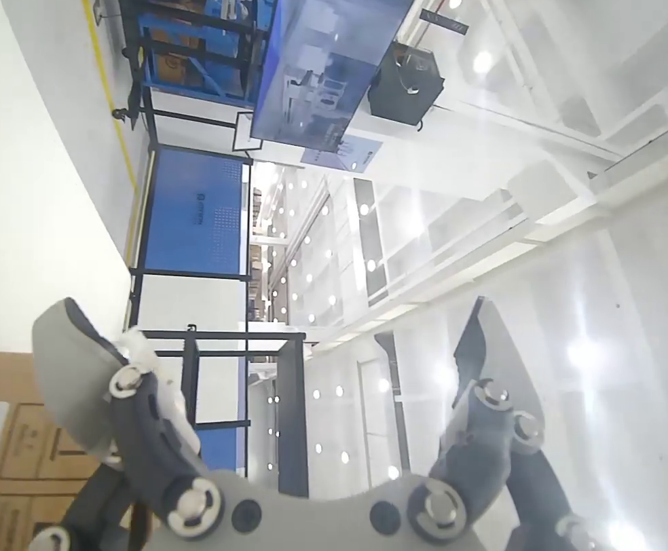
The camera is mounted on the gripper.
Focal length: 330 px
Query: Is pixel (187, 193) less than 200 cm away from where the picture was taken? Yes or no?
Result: No
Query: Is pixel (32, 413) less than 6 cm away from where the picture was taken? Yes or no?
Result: No
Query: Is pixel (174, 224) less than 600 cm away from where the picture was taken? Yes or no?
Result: Yes
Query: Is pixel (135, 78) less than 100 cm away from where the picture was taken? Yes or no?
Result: No
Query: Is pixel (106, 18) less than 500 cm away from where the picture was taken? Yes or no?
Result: Yes
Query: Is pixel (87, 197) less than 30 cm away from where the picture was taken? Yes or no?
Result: No
